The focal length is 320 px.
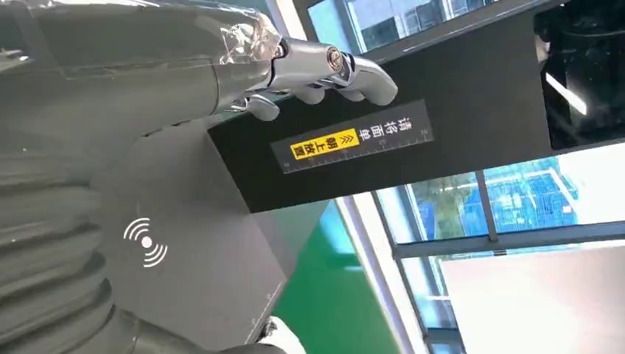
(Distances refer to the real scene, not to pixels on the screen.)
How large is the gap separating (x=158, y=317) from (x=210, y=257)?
0.096m

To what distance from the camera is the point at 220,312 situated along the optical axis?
1.356 ft

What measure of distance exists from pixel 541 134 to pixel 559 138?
0.052 ft

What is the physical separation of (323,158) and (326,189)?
0.048m

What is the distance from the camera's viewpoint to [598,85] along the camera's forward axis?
10.91 inches

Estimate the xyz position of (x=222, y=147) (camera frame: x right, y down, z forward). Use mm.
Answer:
(-139, -46, 457)

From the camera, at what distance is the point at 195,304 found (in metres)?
0.382

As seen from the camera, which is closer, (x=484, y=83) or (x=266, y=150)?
(x=484, y=83)

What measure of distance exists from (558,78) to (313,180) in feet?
0.933

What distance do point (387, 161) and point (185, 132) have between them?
26.4 centimetres

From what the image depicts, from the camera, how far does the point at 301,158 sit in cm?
42.0

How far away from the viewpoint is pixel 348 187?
0.425 meters

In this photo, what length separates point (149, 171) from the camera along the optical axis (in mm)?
360

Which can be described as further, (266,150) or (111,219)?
(266,150)

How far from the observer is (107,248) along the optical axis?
303 millimetres

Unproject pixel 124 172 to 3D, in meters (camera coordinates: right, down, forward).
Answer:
(-0.205, -0.006, 0.333)

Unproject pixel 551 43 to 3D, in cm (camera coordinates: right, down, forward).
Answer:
(20.6, -11.9, 27.4)

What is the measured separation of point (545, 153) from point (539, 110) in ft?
0.150

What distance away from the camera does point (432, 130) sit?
1.130 ft

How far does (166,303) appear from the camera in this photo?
1.142 ft
